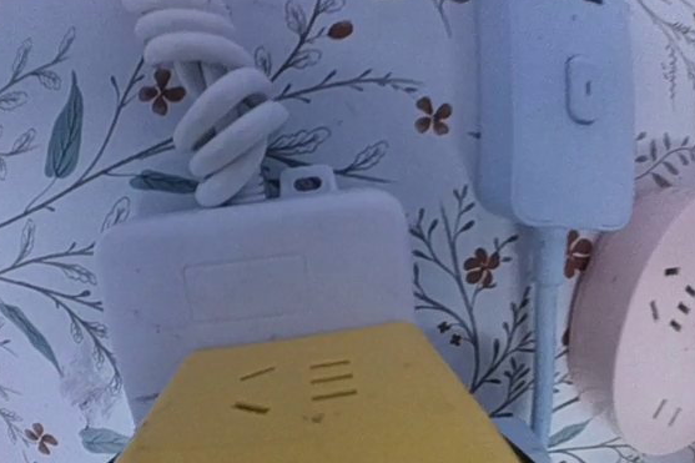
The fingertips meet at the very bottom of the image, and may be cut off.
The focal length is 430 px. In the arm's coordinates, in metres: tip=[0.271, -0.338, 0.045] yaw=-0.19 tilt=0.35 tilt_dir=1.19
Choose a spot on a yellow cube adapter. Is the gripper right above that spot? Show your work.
Yellow cube adapter: pixel (338, 437)
Spot straight below the gripper: (313, 387)
Offset right in the image: about 0.001 m
Offset up in the image: about 0.027 m (measured in the arm's xy plane; from this camera angle, the point appears below the landing spot)
Image right, in the arm's axes = (cos(yaw), sin(yaw)) = (cos(-0.19), sin(-0.19)) = (0.982, -0.189)
Image up, in the arm's axes = (-sin(yaw), cos(yaw)) = (0.189, 0.982)
Move = offset right * image right + offset up * image up = 0.001 * (0.982, -0.189) + 0.027 * (0.189, 0.982) = (0.006, 0.026) m
New position = tip + move = (0.271, -0.338) + (0.006, 0.026) = (0.277, -0.312) m
Distance to move = sqrt(0.006^2 + 0.026^2) = 0.027 m
Lined up (within 0.02 m)? 0.027 >= 0.02, so no
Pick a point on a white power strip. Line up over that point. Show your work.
White power strip: pixel (305, 262)
Spot straight below the gripper: (313, 387)
Offset right in the image: about -0.003 m
Offset up in the image: about 0.046 m
Image right, in the arm's axes = (cos(yaw), sin(yaw)) = (cos(-0.19), sin(-0.19)) = (0.982, -0.189)
Image up, in the arm's axes = (-sin(yaw), cos(yaw)) = (0.189, 0.982)
Move = offset right * image right + offset up * image up = -0.003 * (0.982, -0.189) + 0.046 * (0.189, 0.982) = (0.006, 0.046) m
New position = tip + move = (0.271, -0.338) + (0.006, 0.046) = (0.277, -0.292) m
Distance to move = sqrt(0.006^2 + 0.046^2) = 0.046 m
Lined up before moving (within 0.02 m)? 0.046 >= 0.02, so no
